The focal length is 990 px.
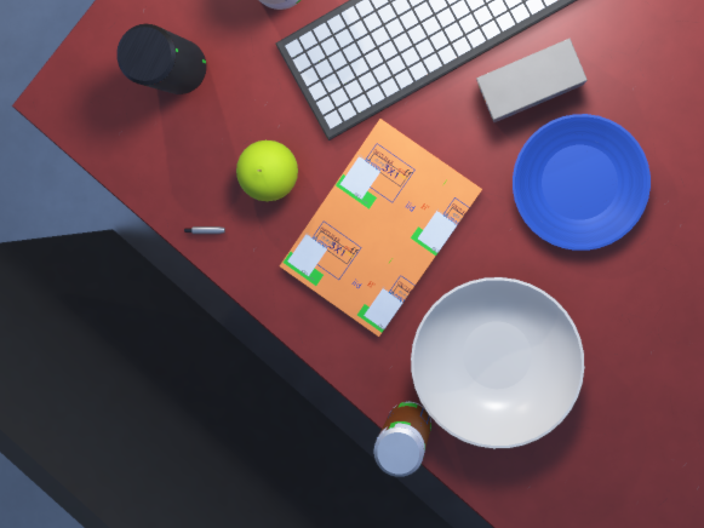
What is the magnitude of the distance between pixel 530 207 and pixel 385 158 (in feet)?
0.581

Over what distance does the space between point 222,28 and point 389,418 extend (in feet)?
1.640

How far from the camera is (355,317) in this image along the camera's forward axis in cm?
117.4

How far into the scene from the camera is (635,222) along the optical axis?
110.5 centimetres

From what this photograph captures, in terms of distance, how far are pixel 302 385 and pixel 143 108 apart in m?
0.894

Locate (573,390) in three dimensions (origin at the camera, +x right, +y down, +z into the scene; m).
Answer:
(0.249, 0.142, 1.107)

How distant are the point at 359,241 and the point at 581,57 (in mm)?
334

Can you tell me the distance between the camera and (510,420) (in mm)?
1146

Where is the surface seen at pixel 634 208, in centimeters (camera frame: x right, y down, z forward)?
(32.0, -6.2, 110.9)

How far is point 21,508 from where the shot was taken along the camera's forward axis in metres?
2.081

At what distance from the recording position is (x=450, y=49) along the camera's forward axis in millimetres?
1127

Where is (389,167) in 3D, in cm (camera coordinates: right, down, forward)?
(4.4, -11.3, 115.3)

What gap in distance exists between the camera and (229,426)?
5.224ft

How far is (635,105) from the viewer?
1118 mm

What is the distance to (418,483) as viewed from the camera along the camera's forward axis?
6.414 feet

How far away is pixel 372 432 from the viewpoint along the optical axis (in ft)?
6.431
